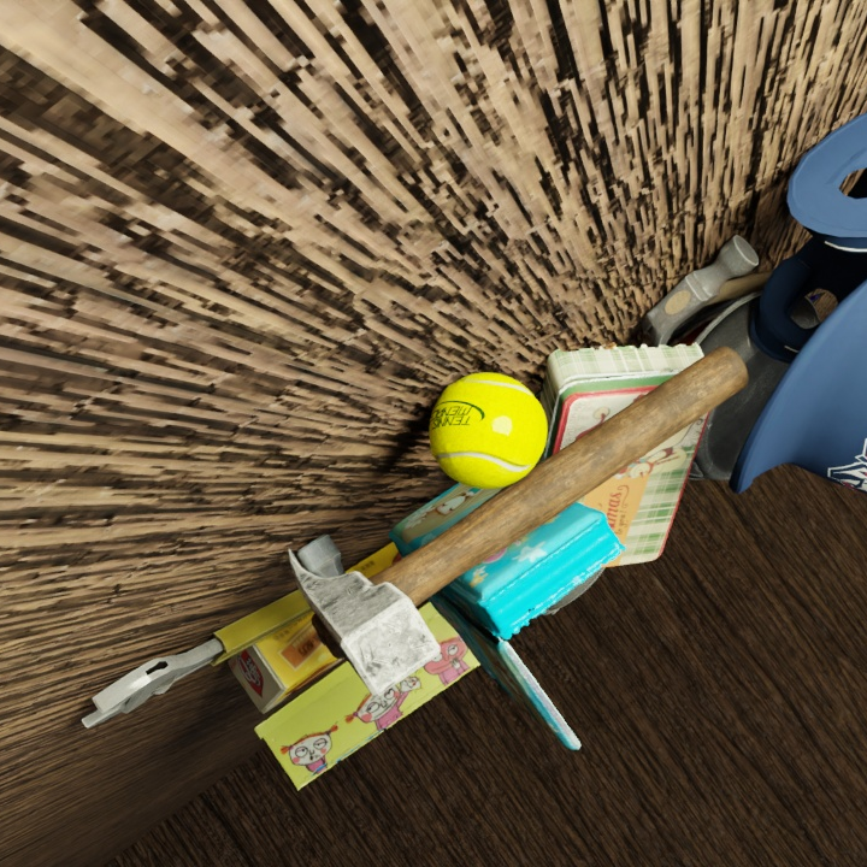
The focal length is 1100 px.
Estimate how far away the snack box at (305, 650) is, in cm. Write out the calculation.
Endpoints: (236, 678), (399, 556)
Real size ≈ 19.2 cm
Apparent size = √((399 - 236)² + (678 - 556)²) = 204 px
Depth = focal length · real size / apparent size = 1100 · 19.2 / 204 = 103.5 cm
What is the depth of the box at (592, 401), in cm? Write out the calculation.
Endpoints: (626, 345), (626, 565)
Real size ≈ 15.9 cm
Apparent size = 565 - 345 = 220 px
Depth = focal length · real size / apparent size = 1100 · 15.9 / 220 = 79.5 cm
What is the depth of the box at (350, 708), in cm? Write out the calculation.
Endpoints: (275, 757), (456, 633)
Real size ≈ 21.2 cm
Apparent size = √((456 - 275)² + (757 - 633)²) = 219 px
Depth = focal length · real size / apparent size = 1100 · 21.2 / 219 = 106.5 cm
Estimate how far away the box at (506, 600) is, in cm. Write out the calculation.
Endpoints: (402, 519), (580, 746)
Real size ≈ 19.3 cm
Apparent size = √((580 - 402)² + (746 - 519)²) = 288 px
Depth = focal length · real size / apparent size = 1100 · 19.3 / 288 = 73.7 cm
